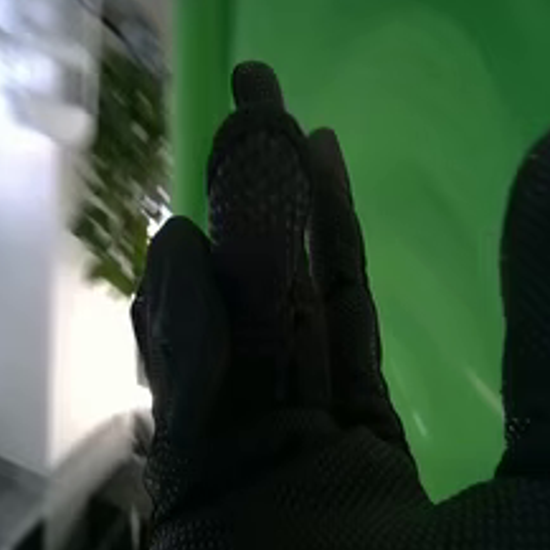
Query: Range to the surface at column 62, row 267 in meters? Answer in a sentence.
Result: From where the picture was taken, the surface at column 62, row 267 is about 2.19 metres away.
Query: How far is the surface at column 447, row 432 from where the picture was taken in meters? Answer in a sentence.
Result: The z-distance from the camera to the surface at column 447, row 432 is 1.07 metres.
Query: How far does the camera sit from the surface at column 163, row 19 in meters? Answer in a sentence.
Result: The z-distance from the camera to the surface at column 163, row 19 is 2.23 metres.
